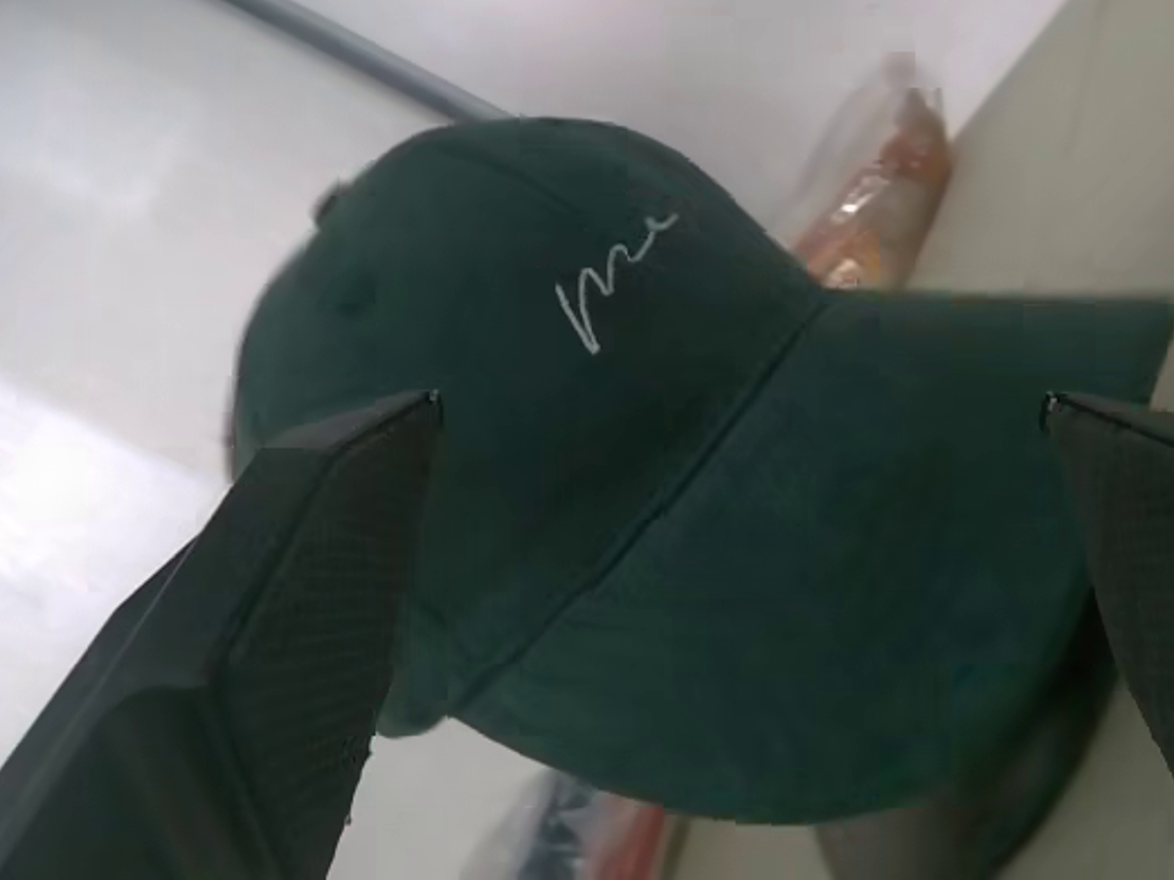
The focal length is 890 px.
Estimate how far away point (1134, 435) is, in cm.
8.6
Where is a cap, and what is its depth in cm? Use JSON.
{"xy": [750, 563], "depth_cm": 17.1}
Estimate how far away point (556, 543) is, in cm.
17.6
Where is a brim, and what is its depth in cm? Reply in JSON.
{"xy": [720, 701], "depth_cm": 16.9}
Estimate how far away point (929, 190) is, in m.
0.55
